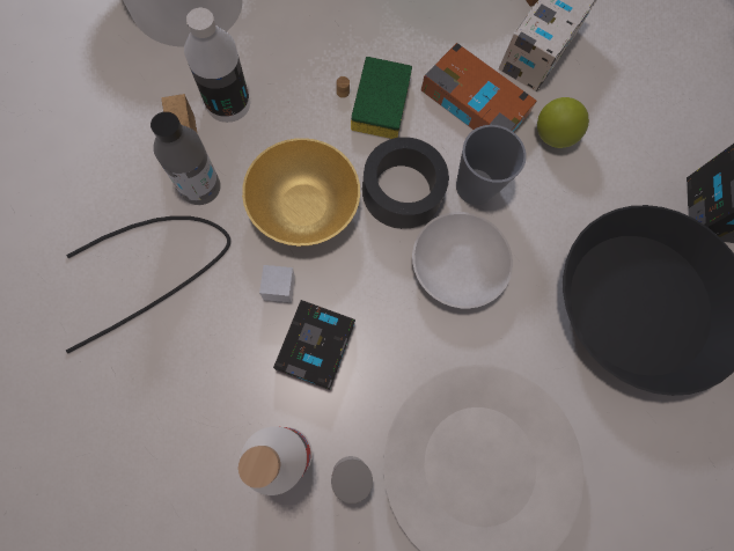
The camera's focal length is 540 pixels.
(1) Pick the farther one: the bottle near (268,463) or the block near (277,284).
a: the bottle
b: the block
Solution: b: the block
(2) What is the depth value of the box near (476,92)?
a: 408mm
b: 735mm
Solution: b: 735mm
(3) What is the true 3D distance from the bowl near (462,259) to the box near (476,92)?
a: 332mm
b: 236mm
c: 167mm
d: 119mm
Solution: b: 236mm
